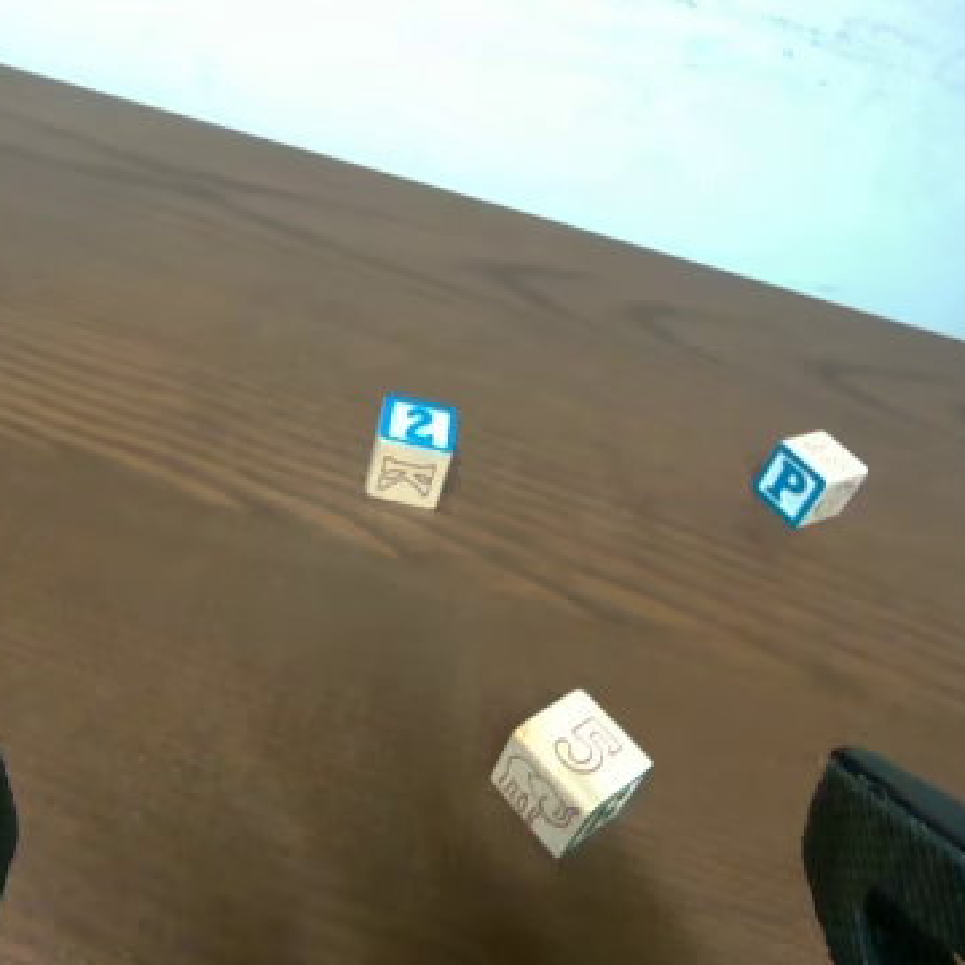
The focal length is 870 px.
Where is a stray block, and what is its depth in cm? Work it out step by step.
Position in the image: (810, 478)
Endpoints: (778, 514), (839, 443)
Size in the image = √((839 − 778)² + (514 − 443)²) = 94 px
Physical size ≈ 4.1 cm
Depth = focal length × physical size / size in the image = 870 × 4.1 / 94 = 37.9 cm
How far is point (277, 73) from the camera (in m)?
0.589
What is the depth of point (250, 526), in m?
0.323
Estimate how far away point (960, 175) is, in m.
0.545
